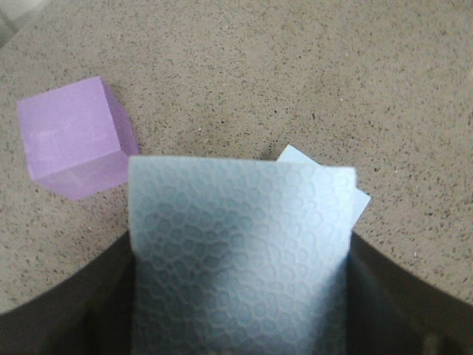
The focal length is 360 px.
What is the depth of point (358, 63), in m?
0.322
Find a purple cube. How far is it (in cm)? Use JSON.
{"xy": [79, 140], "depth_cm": 23.7}
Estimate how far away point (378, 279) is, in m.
0.081
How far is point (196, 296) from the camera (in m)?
0.093
